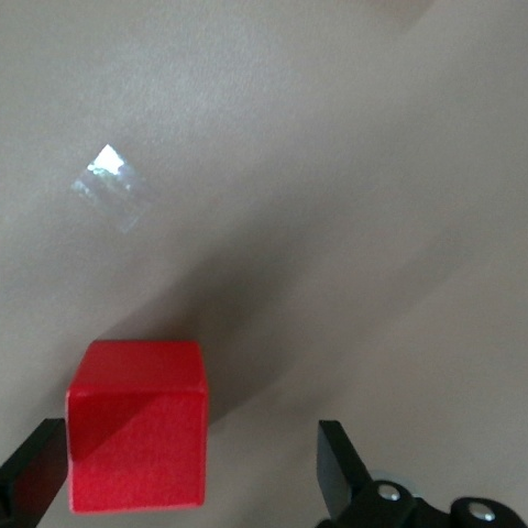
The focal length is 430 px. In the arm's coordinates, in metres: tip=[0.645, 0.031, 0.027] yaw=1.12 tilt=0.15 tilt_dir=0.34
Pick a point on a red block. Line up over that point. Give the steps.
Red block: at (136, 393)
Going straight down, the gripper lands at: (193, 429)
Error right in the picture: about -0.019 m
Error up in the picture: about 0.023 m
Picture right, in the arm's axes = (cos(yaw), sin(yaw)) = (cos(1.12), sin(1.12)) = (0.436, 0.900)
Picture up, in the arm's axes = (-sin(yaw), cos(yaw)) = (-0.900, 0.436)
Move = error right * picture right + error up * picture up = -0.019 * (0.436, 0.900) + 0.023 * (-0.900, 0.436) = (-0.029, -0.007) m
Target = tip + move = (0.645, 0.031) + (-0.029, -0.007) = (0.616, 0.024) m
Length of the move = sqrt((-0.029)^2 + (-0.007)^2) = 0.030 m
Lined up before moving (within 0.02 m)? 0.030 >= 0.02, so no
